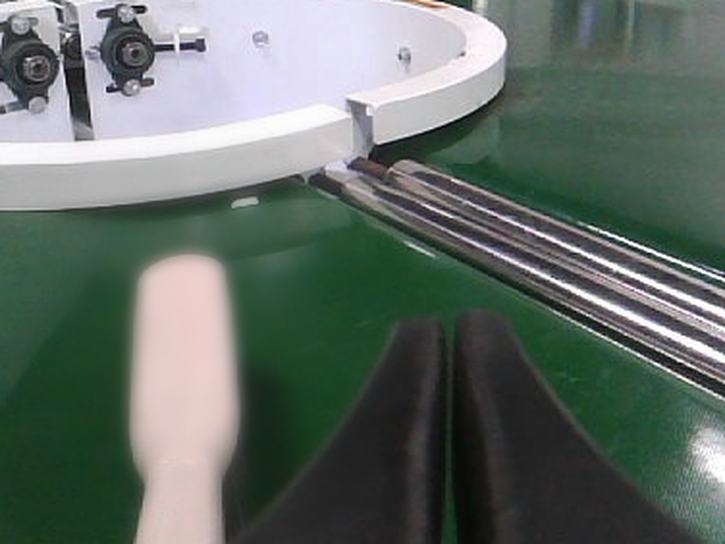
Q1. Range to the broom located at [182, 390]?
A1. approx. 33.8 centimeters

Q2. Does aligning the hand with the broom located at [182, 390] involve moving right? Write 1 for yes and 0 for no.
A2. 0

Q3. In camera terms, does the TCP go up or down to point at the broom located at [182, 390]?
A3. down

